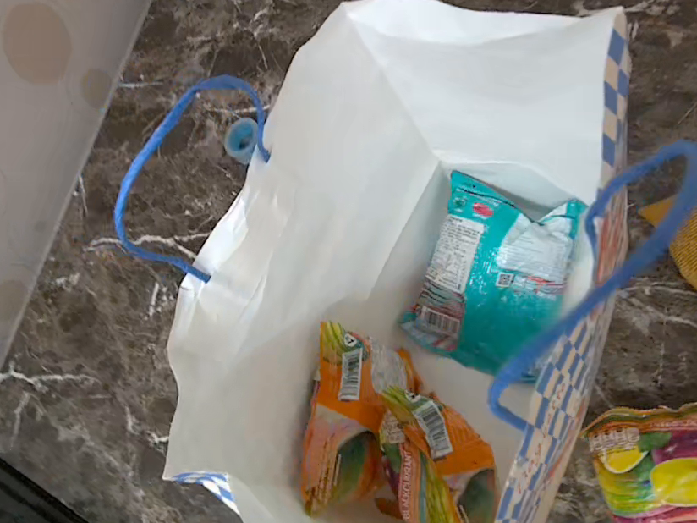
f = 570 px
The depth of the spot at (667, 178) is 0.497 meters.
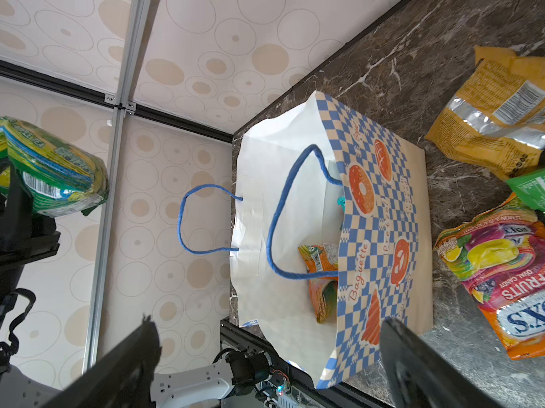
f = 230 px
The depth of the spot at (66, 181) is 0.228 meters.
